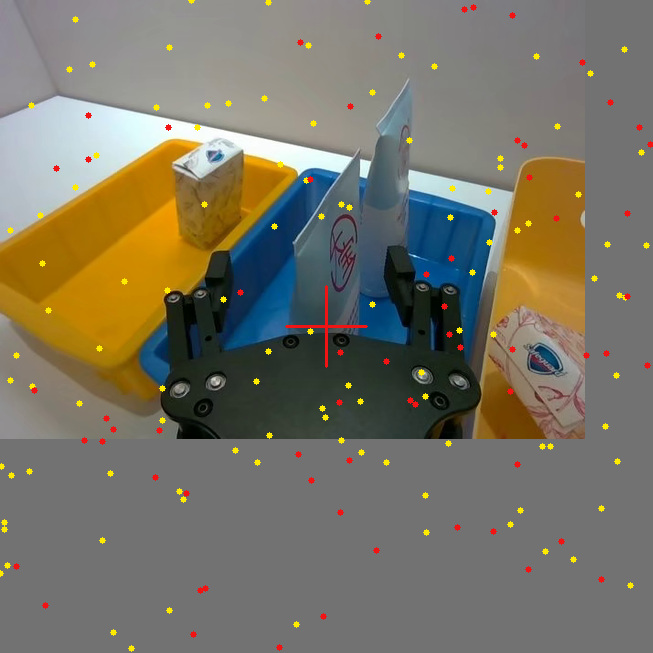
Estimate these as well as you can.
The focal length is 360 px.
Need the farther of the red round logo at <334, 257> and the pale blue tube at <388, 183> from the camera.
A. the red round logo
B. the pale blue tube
B. the pale blue tube
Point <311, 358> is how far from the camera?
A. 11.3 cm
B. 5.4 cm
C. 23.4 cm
A. 11.3 cm
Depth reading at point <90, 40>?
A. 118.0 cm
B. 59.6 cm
B. 59.6 cm
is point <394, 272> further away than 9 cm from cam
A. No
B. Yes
B. Yes
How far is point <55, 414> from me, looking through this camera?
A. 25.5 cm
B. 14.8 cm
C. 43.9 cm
A. 25.5 cm
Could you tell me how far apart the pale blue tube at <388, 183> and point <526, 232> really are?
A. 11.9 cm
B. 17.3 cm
B. 17.3 cm
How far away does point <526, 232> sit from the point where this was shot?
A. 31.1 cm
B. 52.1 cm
A. 31.1 cm
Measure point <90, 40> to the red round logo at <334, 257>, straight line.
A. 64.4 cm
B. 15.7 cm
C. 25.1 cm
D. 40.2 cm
A. 64.4 cm
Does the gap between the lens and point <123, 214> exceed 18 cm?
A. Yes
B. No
A. Yes
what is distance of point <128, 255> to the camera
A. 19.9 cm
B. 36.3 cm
B. 36.3 cm
